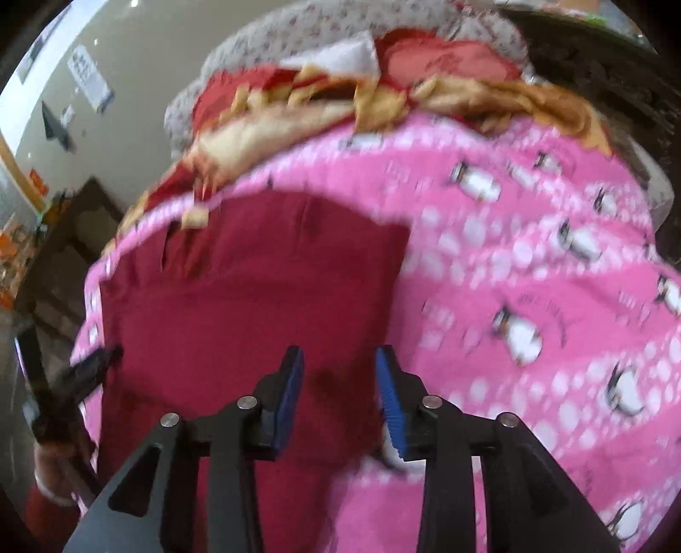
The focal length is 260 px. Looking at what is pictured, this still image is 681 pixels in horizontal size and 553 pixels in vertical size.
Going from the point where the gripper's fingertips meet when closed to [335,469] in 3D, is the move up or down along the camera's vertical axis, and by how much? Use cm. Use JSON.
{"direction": "down", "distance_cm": 7.0}

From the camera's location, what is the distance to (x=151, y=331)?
222 mm

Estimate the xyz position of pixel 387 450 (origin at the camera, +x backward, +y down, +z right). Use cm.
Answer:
(-13.4, 9.9, 2.8)

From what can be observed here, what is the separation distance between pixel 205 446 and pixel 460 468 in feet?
0.241

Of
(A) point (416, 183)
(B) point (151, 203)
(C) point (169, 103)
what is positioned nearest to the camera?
(A) point (416, 183)

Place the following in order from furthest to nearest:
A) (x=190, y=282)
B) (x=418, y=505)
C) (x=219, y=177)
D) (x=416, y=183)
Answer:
(x=219, y=177) → (x=190, y=282) → (x=416, y=183) → (x=418, y=505)

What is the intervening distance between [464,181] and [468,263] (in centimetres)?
7.1

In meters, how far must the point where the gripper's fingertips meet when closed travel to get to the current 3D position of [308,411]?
0.037

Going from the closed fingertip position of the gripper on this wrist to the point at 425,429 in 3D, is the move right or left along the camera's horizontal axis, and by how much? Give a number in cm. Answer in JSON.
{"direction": "right", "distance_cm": 2.5}

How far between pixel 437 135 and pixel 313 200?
15.0 cm

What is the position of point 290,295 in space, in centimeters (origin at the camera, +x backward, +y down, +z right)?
(-17.0, 0.7, -3.4)

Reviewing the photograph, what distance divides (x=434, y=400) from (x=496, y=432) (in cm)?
2.5

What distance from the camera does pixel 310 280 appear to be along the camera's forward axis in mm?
166

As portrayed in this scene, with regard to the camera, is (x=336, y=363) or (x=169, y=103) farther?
(x=169, y=103)

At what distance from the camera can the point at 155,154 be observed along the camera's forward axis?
3.423 feet

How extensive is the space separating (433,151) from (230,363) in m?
0.249

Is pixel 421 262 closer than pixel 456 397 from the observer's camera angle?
No

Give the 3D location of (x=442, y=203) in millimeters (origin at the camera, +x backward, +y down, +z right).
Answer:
(-194, -67, 81)

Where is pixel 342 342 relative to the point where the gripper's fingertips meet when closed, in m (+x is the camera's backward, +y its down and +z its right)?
(-0.011, -0.006, 0.000)

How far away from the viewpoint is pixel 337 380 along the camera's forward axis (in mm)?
133

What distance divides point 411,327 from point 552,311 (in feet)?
0.384

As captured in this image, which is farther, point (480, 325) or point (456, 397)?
point (480, 325)

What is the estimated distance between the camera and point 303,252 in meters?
0.175

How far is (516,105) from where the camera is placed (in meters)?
0.242

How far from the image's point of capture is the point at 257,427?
6.9 centimetres

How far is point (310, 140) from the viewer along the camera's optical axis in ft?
0.946

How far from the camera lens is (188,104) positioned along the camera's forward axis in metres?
0.641
